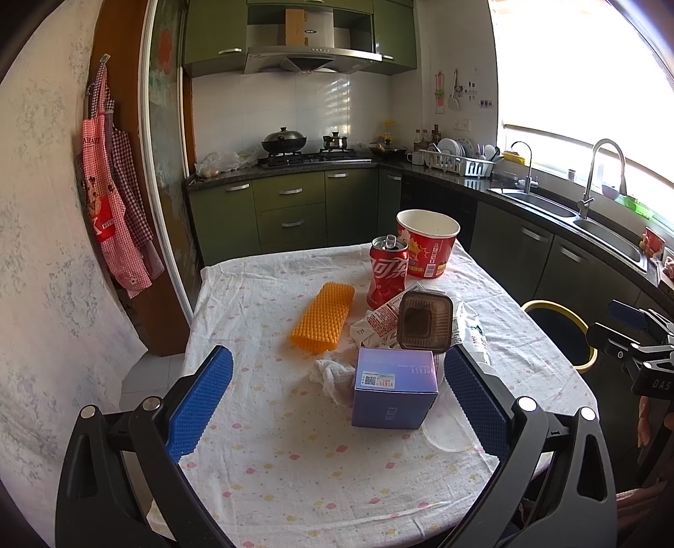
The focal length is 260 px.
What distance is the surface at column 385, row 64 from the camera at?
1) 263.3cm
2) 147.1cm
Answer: 2)
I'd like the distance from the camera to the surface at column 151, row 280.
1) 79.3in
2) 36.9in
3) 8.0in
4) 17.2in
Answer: 2)
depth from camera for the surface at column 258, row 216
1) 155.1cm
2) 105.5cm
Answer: 1)
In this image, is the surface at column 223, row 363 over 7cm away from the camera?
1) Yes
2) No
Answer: 1)
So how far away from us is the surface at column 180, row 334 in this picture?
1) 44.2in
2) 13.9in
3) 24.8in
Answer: 1)
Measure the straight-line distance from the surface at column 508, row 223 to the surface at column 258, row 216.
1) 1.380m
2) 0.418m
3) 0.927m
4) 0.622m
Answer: 1)
